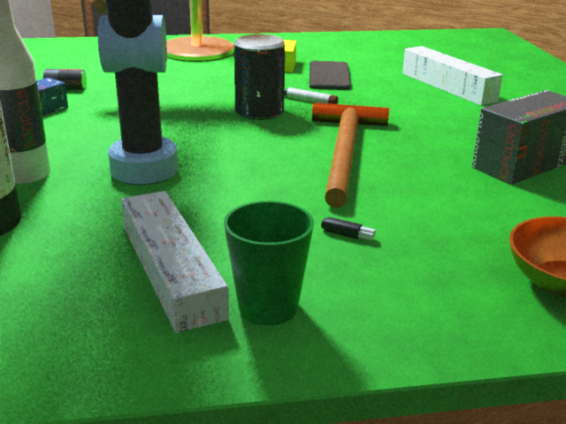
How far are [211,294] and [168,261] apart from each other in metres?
0.059

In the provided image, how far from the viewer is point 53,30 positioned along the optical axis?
430.5cm

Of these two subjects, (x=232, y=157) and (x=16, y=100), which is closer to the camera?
(x=16, y=100)

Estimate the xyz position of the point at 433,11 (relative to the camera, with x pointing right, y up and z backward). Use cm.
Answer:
(68.4, 91.3, -315.2)

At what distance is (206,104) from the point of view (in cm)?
107.7

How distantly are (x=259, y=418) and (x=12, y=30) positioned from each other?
0.512 m

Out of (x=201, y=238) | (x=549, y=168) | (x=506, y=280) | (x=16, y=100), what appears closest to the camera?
(x=506, y=280)

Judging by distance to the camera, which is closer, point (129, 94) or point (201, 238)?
point (201, 238)

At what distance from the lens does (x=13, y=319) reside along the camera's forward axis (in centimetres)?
59.3

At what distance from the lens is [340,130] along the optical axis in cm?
93.5

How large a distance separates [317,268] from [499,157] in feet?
1.026

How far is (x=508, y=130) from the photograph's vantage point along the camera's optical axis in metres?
0.823

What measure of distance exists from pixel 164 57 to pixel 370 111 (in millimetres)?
337

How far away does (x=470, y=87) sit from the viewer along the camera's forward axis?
1104 millimetres

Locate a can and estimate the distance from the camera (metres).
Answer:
(259, 76), 0.987 metres

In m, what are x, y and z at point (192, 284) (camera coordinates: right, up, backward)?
(-0.076, -0.061, -0.580)

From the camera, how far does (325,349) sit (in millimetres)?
565

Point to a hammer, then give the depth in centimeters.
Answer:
[345, 142], 88.5 centimeters

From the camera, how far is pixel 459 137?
0.975 metres
